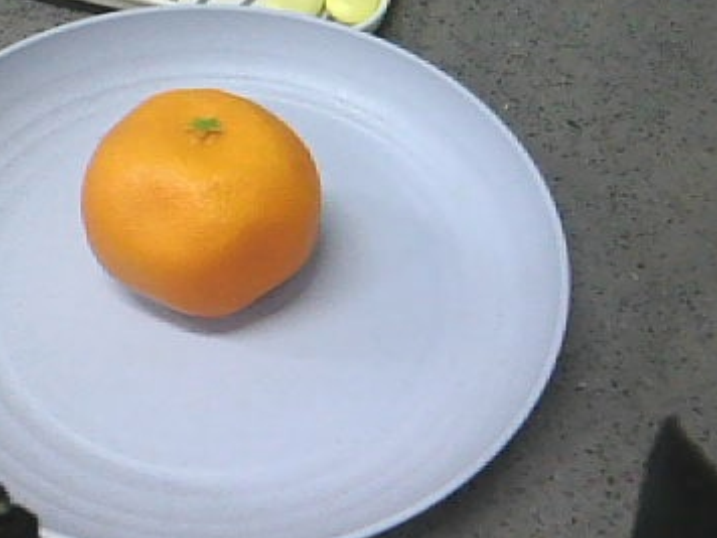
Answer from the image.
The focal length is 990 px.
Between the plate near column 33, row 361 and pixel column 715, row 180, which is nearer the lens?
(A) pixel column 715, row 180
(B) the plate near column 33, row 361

(B) the plate near column 33, row 361

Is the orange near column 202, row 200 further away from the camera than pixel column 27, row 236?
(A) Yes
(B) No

(B) No

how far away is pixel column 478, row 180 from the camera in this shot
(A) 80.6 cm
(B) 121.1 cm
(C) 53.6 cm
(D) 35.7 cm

(D) 35.7 cm

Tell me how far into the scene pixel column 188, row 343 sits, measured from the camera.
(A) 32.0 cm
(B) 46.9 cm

(A) 32.0 cm

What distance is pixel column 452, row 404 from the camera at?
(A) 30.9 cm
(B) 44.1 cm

(A) 30.9 cm

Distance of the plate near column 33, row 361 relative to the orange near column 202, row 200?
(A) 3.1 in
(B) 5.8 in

(A) 3.1 in

